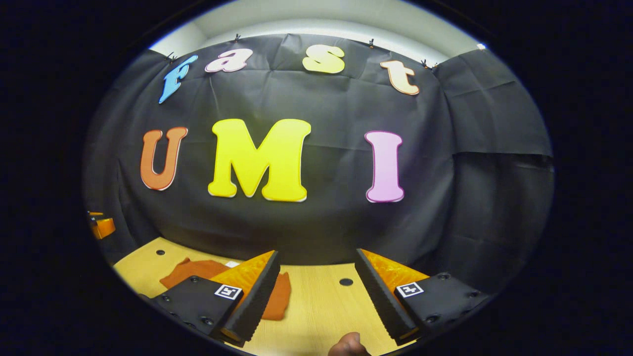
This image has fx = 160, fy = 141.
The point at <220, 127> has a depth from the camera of 13.3 inches.
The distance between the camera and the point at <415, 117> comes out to 16.4 inches.
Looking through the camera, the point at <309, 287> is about 15.4 inches away.
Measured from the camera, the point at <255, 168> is 14.6 inches away.
